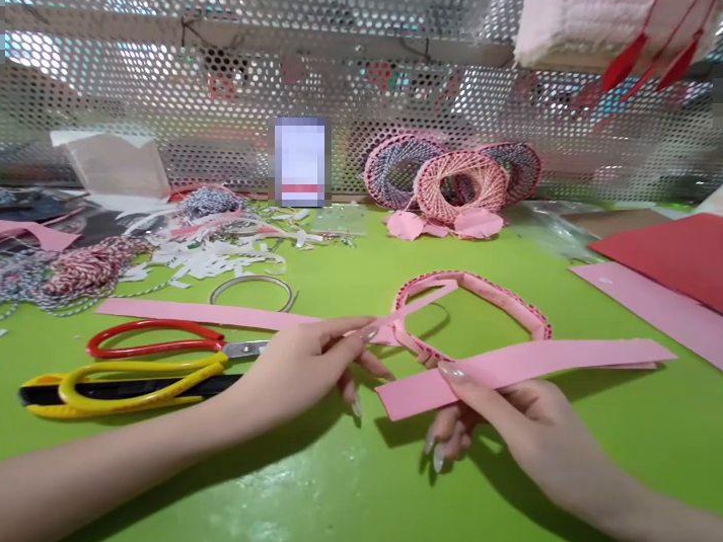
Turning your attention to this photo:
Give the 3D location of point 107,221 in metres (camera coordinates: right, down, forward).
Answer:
(-0.360, -0.093, 0.427)

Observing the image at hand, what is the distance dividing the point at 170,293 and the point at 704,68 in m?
0.754

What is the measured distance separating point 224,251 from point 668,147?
921 millimetres

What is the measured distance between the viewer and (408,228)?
1.556 feet

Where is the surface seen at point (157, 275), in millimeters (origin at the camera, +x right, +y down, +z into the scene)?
(-228, 7, 341)

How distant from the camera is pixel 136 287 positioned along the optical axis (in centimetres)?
32.2

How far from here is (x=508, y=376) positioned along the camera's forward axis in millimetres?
200

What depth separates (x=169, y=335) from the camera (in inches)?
10.51

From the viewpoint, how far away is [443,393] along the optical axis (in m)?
0.204

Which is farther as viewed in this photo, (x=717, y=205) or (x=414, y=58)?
(x=717, y=205)

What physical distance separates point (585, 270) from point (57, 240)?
671mm

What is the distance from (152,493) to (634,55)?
618 millimetres

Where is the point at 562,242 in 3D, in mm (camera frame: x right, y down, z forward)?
(295, -58, 497)

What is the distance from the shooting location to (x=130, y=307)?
29.7 cm

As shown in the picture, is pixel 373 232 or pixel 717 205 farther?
pixel 717 205

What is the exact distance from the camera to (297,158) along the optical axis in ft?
1.662

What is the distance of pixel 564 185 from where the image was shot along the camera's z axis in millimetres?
706

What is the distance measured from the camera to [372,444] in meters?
0.223

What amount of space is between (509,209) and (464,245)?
16.5 centimetres

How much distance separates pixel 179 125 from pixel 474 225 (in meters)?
0.547
